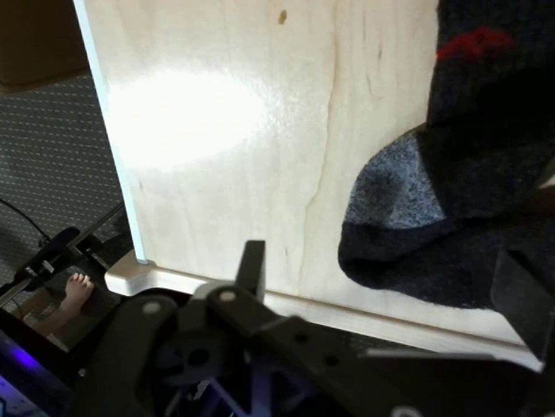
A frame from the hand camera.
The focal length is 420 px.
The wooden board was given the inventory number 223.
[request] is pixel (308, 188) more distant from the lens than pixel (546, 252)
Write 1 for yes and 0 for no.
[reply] 1
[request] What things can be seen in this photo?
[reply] A pale wooden surface, a dark sock with a grey patch and a red mark, black gripper parts, a bare foot and a patterned grey floor are in view.
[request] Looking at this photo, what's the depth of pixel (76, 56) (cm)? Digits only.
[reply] 39.2
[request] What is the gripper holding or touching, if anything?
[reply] Possibly the dark sock
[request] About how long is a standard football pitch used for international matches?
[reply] About 105 metres
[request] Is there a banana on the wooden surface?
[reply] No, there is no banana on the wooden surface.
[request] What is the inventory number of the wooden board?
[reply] The wooden board's inventory number is 223.
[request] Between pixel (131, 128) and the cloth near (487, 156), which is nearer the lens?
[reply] cloth near (487, 156)
